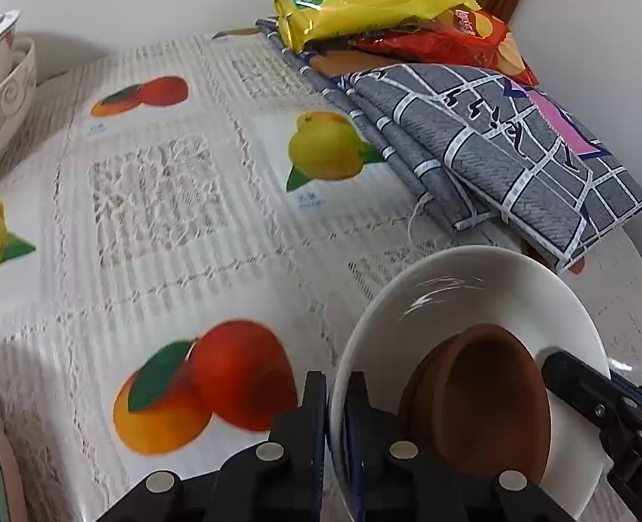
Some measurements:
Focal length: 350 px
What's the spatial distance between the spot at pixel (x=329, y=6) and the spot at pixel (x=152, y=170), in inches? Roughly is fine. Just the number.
8
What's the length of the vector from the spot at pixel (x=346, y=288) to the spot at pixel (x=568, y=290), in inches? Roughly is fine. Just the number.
4
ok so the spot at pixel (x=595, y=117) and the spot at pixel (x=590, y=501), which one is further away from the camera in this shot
spot at pixel (x=595, y=117)
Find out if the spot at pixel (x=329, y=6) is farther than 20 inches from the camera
No
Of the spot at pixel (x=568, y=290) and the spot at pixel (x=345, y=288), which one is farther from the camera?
spot at pixel (x=345, y=288)
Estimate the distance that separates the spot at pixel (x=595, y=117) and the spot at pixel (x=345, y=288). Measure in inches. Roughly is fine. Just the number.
18
